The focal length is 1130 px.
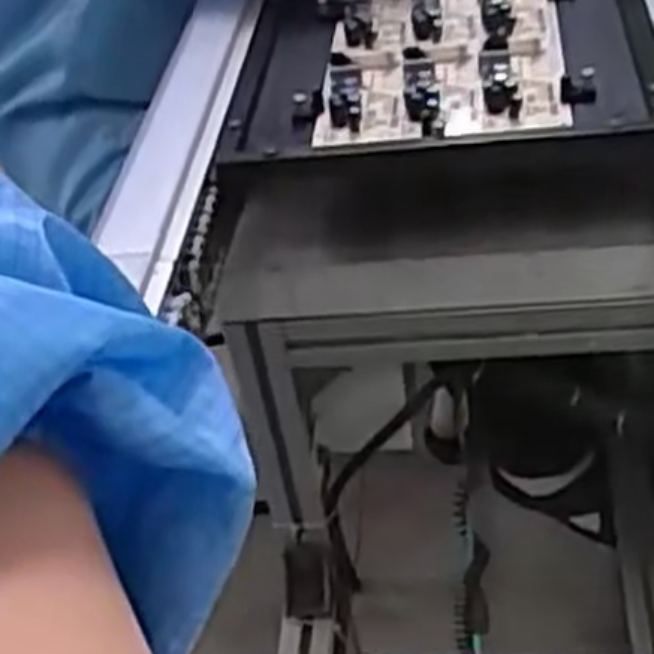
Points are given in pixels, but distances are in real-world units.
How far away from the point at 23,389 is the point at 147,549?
77 millimetres

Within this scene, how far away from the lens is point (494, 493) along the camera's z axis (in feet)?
4.496

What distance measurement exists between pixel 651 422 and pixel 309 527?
0.274 metres

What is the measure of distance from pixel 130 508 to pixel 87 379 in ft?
0.166

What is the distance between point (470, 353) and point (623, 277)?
11.0cm

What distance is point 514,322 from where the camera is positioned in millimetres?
729

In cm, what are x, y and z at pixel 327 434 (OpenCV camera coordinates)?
(0.0, 8.1, 84.2)

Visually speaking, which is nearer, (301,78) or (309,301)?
(301,78)

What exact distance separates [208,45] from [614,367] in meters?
0.366

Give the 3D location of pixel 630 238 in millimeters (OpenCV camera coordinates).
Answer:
(184, -53, 691)

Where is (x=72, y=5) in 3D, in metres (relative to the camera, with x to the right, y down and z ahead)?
(-0.192, -0.242, 0.879)

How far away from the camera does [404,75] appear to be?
65.0 cm

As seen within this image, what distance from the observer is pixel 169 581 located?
0.281 m

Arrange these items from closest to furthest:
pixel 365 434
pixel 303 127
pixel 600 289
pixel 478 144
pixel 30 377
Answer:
pixel 30 377
pixel 478 144
pixel 303 127
pixel 600 289
pixel 365 434

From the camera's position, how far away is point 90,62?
2.995 ft

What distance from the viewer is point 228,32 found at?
0.746 meters

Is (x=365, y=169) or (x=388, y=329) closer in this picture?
(x=365, y=169)

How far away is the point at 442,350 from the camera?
747 millimetres

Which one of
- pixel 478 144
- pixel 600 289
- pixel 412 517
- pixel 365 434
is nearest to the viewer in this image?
pixel 478 144

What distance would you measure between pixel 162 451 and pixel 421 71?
431 millimetres

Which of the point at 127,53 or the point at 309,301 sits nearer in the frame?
the point at 309,301

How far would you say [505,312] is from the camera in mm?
725

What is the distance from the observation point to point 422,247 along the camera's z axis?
27.83 inches
